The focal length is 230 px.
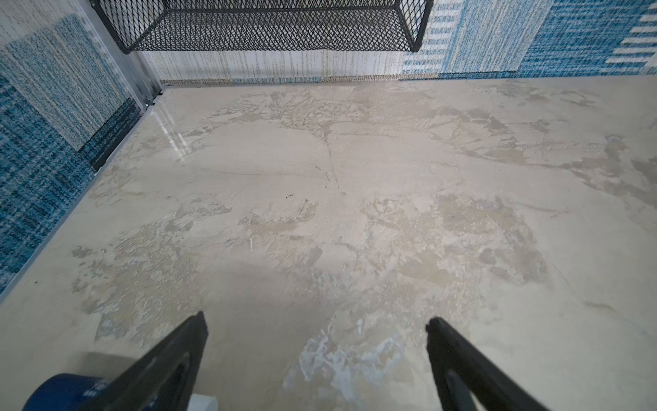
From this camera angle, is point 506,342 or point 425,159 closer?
point 506,342

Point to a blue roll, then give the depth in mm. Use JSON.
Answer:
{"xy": [60, 393], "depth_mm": 122}

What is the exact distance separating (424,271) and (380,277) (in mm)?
36

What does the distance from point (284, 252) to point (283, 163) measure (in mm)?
103

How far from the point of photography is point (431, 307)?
164 mm

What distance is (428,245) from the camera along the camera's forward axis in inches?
7.62

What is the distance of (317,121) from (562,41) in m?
0.42

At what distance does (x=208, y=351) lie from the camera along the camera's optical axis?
153 mm

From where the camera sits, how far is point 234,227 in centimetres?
21.0

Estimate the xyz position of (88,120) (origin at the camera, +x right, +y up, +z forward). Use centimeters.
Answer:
(-31.4, 10.2, 31.8)

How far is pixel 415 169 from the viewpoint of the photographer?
24.7cm

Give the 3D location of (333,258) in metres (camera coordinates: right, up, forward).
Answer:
(0.015, -0.046, 0.189)

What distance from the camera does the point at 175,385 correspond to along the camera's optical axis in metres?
0.08

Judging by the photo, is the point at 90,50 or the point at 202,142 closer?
the point at 202,142

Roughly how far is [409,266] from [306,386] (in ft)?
0.35

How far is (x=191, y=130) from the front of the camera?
301 mm

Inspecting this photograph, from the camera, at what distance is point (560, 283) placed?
172mm

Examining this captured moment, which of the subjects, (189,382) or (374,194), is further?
(374,194)
